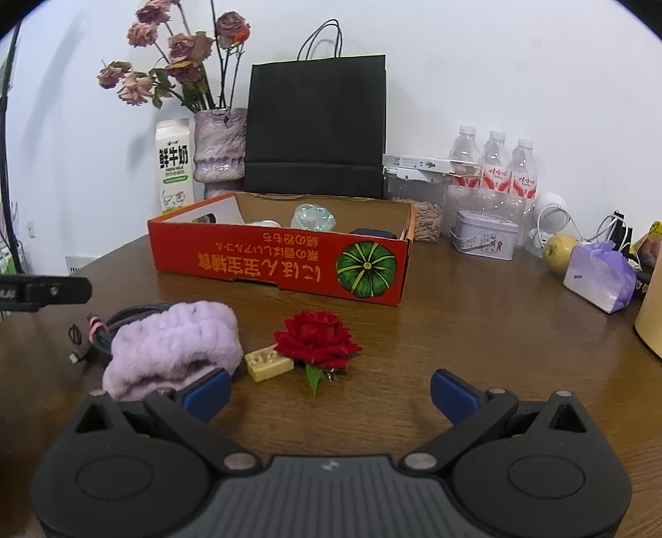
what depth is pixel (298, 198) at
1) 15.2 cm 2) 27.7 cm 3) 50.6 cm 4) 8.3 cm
3

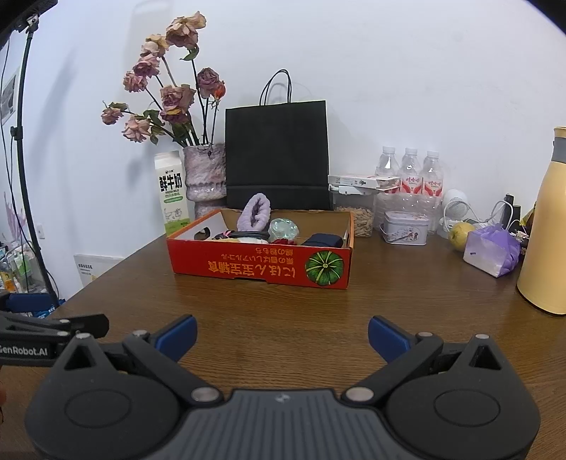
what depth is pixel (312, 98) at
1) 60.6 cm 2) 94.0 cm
1

